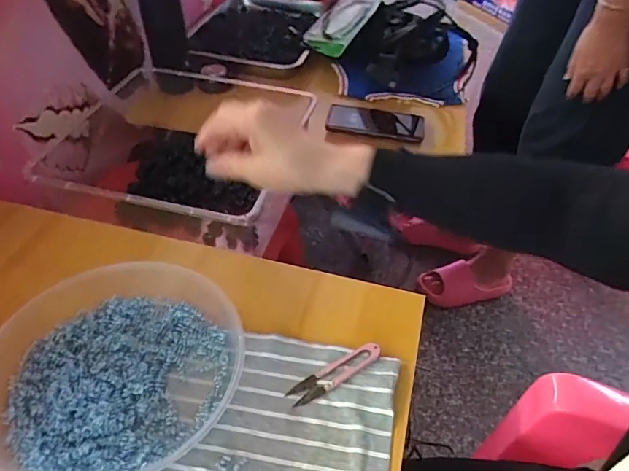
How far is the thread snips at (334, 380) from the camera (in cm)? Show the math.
Edges: (286, 396), (377, 344)
True size ~ 10.1 cm
Size in pixels = sqrt((377 - 286)**2 + (396 - 344)**2) = 105 px
Focal length ~ 470 px
Distance from the camera = focal length * true size / size in pixels = 470 * 10.1 / 105 = 45.2 cm
